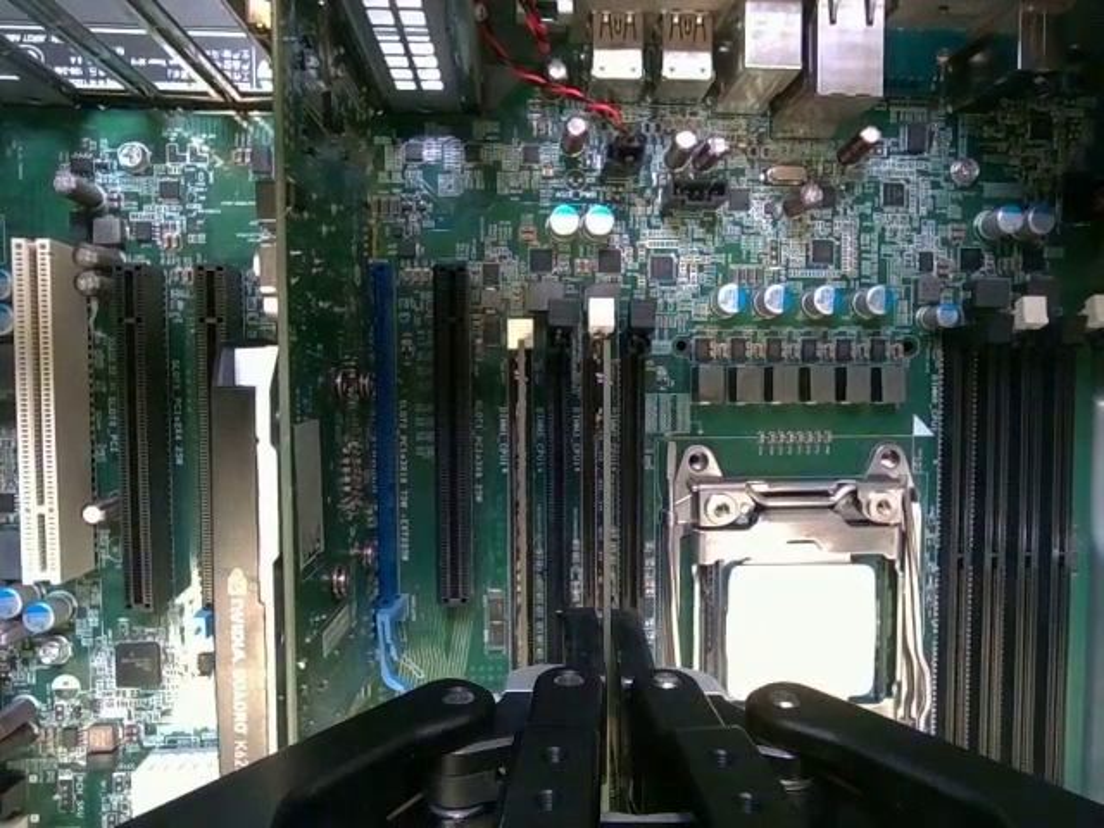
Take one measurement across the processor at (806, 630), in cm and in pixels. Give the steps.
Real span ≈ 4.4 cm
Edge pixels: (723, 630), (875, 630)
Span in pixels = 875 - 723 = 152 px
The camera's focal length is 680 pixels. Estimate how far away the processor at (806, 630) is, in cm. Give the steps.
Depth = focal length · real span / span in pixels = 680 · 4.4 / 152 = 19.7 cm
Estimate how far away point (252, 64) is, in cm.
17.7
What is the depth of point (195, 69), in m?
0.161
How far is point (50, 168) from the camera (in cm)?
17.7
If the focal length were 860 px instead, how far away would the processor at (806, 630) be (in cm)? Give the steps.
Depth = focal length · real span / span in pixels = 860 · 4.4 / 152 = 24.9 cm
